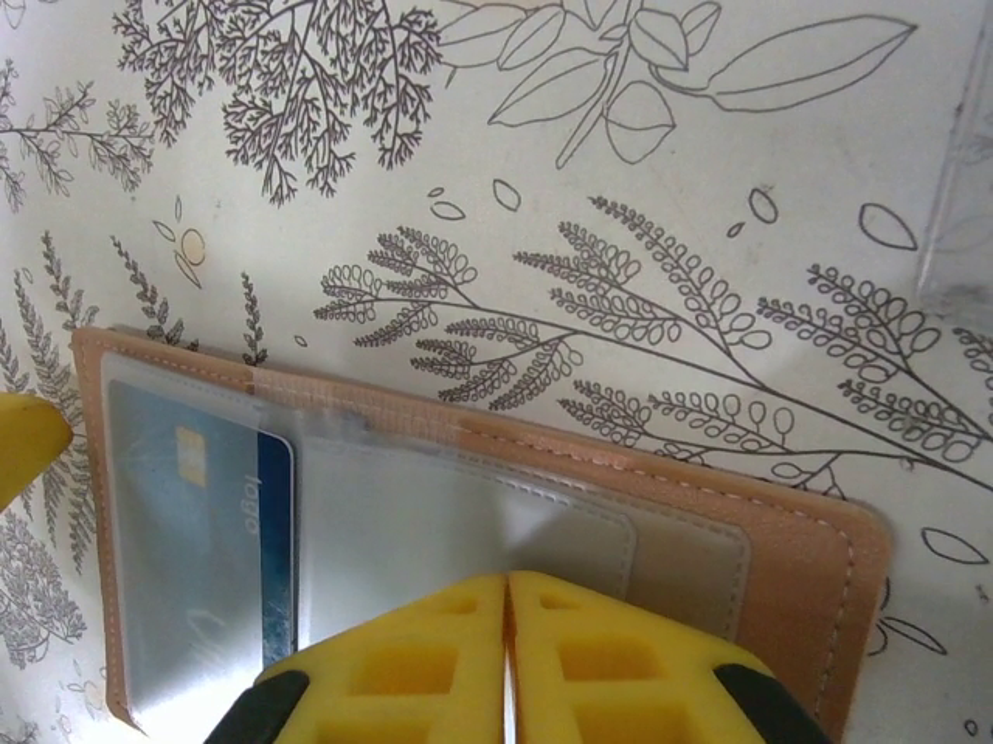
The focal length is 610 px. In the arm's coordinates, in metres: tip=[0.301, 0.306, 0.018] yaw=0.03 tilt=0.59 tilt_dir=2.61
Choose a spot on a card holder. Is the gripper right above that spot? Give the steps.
Card holder: at (467, 427)
Spot straight below the gripper: (521, 589)
Offset right in the image ~ -0.008 m
Offset up in the image ~ 0.026 m
Image right, in the arm's axes = (cos(yaw), sin(yaw)) = (cos(0.03), sin(0.03)) = (1.000, 0.030)
Image up, in the arm's axes = (-sin(yaw), cos(yaw)) = (-0.030, 1.000)
Move = offset right * image right + offset up * image up = -0.008 * (1.000, 0.030) + 0.026 * (-0.030, 1.000) = (-0.009, 0.026) m
New position = tip + move = (0.301, 0.306) + (-0.009, 0.026) = (0.292, 0.332) m
Length of the move = sqrt((-0.009)**2 + 0.026**2) = 0.028 m
Lined up (within 0.02 m)? 0.028 >= 0.02, so no
